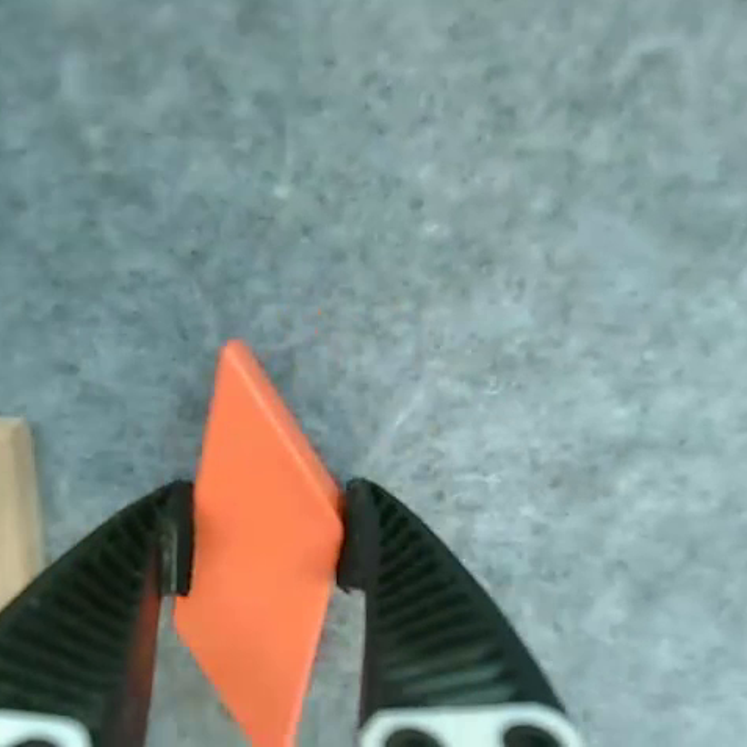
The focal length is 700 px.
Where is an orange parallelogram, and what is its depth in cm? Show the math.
Position in the image: (249, 617)
Edge pixels: (196, 534), (335, 560)
Apparent span = sqrt((335 - 196)^2 + (560 - 534)^2) = 141 px
Actual span: about 2.3 cm
Depth = focal length * actual span / apparent span = 700 * 2.3 / 141 = 11.4 cm
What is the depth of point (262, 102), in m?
0.111
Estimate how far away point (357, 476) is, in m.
0.123
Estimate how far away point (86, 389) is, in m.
0.123
